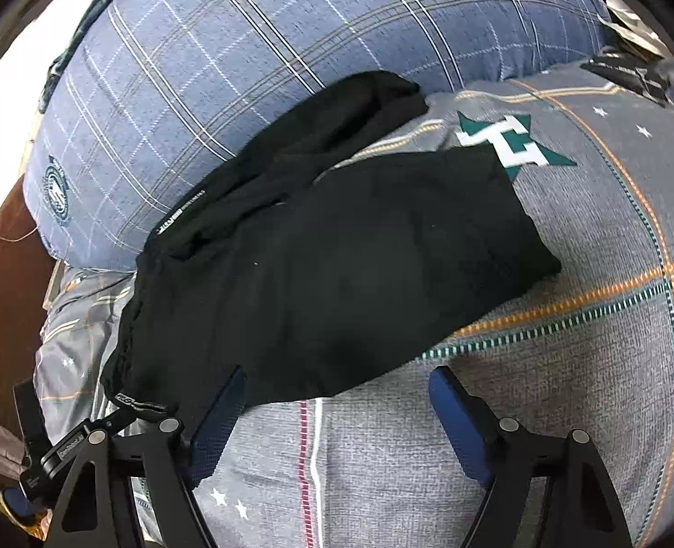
[INFO] the pillow seen at <239, 70> range from camera: 0.268 m
[INFO] the spot at <133, 372> or the pants seen at <344, 271> in front: the pants seen at <344, 271>
[INFO] the spot at <404, 360> depth from viewpoint: 0.144 m
[INFO] the pants seen at <344, 271> distance from the spot at <310, 253>: 0.032 m
[INFO] the spot at <357, 106> depth (from camera): 0.272 m
[INFO] front-most of the spot at <310, 253>, the spot at <370, 377>: the spot at <370, 377>
[INFO] relative depth the spot at <533, 102> wrt the spot at <424, 498>: 0.070 m
